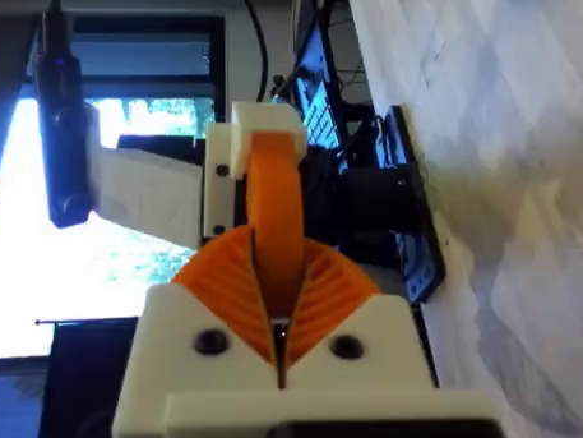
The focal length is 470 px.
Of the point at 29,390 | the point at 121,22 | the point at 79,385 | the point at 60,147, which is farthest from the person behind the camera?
the point at 121,22

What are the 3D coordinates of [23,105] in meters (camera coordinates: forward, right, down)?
(2.390, -1.411, -0.599)

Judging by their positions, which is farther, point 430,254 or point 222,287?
point 430,254

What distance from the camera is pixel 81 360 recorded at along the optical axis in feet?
5.11

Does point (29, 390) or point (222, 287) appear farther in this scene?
point (29, 390)

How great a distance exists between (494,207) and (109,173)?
277 mm

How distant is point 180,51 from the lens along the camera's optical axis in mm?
2836

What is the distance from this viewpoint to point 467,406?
0.11m

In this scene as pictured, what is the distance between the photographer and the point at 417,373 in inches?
5.32

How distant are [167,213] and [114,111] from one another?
2.67 metres

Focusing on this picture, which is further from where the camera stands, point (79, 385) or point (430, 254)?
point (79, 385)

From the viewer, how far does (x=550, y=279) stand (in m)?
0.27

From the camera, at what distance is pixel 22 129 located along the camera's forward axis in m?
2.38

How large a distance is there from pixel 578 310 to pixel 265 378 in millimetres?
199

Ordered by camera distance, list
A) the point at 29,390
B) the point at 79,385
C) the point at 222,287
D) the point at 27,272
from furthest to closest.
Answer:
the point at 27,272 → the point at 29,390 → the point at 79,385 → the point at 222,287

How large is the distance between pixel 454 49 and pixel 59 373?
1604 millimetres

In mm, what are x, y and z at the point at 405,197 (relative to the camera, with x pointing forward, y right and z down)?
(445, 107, -21)

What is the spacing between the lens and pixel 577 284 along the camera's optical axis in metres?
0.25

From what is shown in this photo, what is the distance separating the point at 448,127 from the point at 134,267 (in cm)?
218.0

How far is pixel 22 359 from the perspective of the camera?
1930 millimetres

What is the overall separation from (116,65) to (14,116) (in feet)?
2.22

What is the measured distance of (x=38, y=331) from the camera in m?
2.04

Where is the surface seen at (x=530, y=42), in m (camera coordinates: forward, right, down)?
(0.283, 0.142, -0.105)
